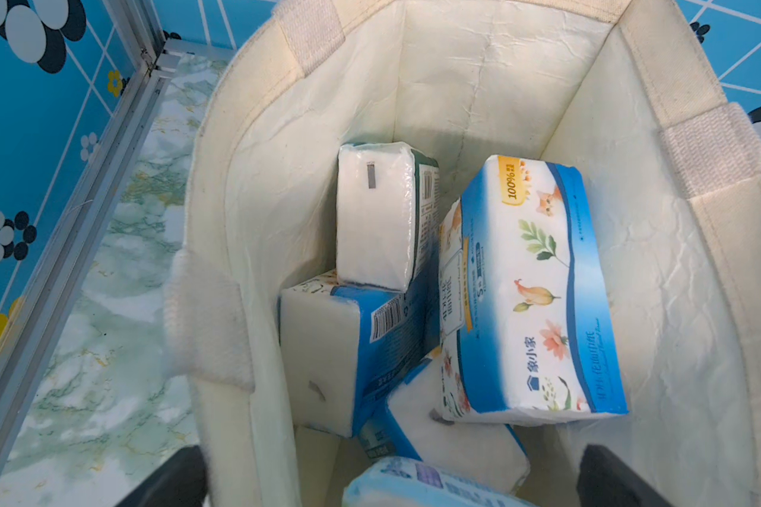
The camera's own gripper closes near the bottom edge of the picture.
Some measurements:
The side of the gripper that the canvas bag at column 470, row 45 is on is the right.
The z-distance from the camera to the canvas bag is 271 millimetres.
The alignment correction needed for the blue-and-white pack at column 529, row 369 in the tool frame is 68 millimetres to the right and 46 millimetres down.
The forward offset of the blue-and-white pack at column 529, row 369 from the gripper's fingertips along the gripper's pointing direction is 80 millimetres.
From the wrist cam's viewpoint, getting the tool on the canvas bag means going up.
